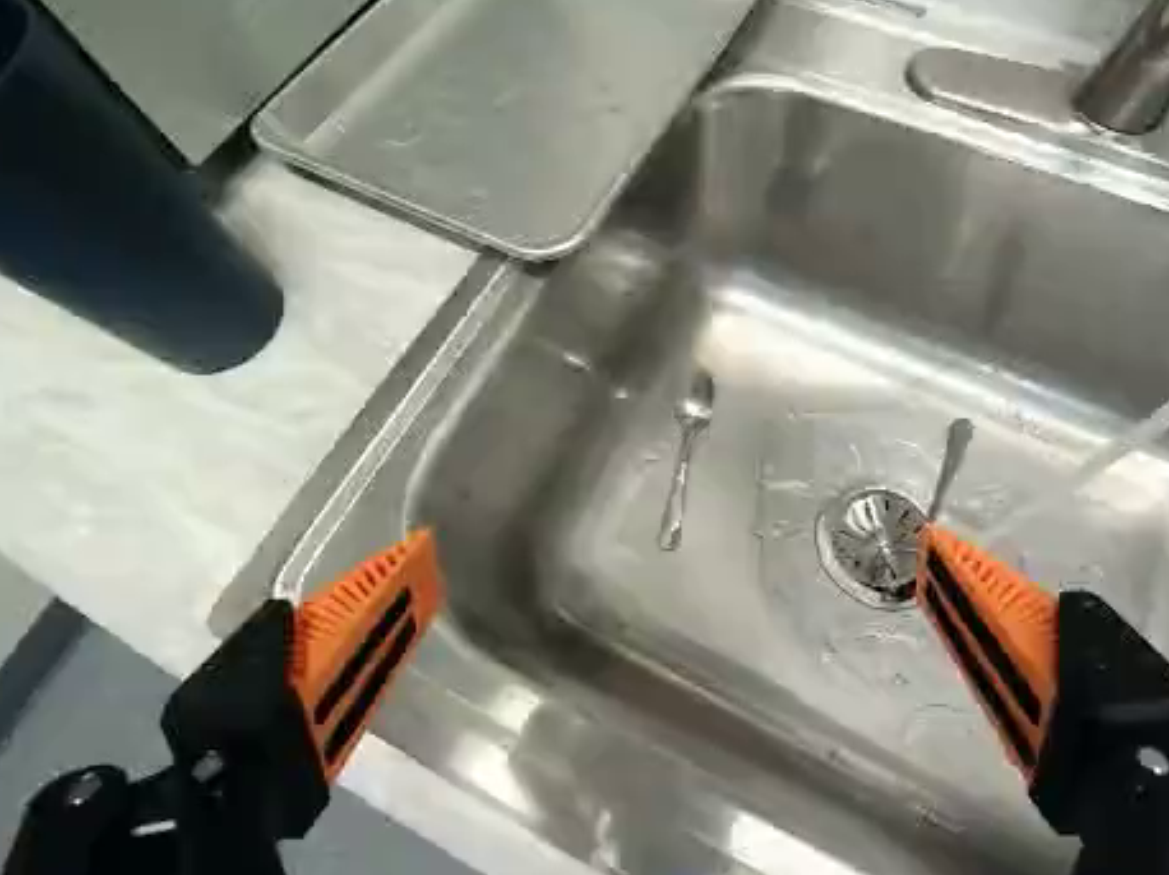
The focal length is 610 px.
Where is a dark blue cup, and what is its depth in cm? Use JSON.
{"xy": [93, 223], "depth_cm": 23.7}
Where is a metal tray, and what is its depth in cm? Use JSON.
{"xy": [493, 98], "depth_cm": 41.5}
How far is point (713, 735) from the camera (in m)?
0.436
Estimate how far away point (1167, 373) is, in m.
0.464
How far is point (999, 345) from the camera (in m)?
0.515
